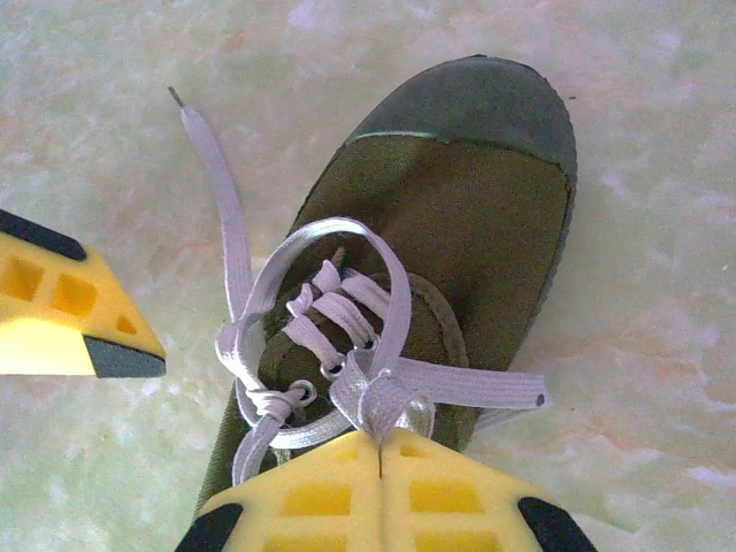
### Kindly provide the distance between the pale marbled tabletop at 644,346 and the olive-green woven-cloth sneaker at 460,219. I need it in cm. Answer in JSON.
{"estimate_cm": 8.4}

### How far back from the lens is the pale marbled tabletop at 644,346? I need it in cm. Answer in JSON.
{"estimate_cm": 16.2}

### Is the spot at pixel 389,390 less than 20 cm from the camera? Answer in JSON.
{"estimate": true}

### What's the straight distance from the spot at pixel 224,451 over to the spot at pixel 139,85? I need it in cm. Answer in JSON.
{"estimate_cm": 23.5}

